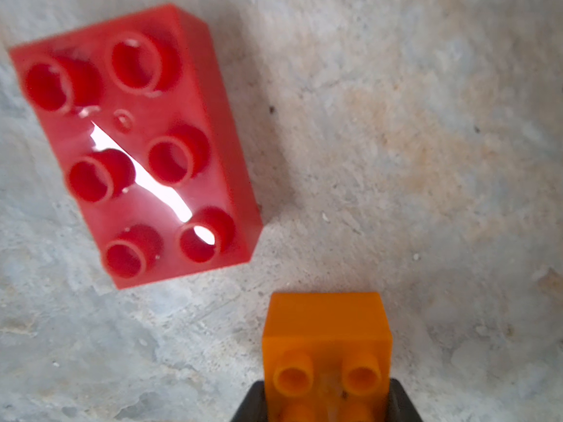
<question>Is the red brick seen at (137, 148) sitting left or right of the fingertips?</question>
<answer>left</answer>
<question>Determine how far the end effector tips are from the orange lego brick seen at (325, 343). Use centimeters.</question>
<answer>2.6</answer>
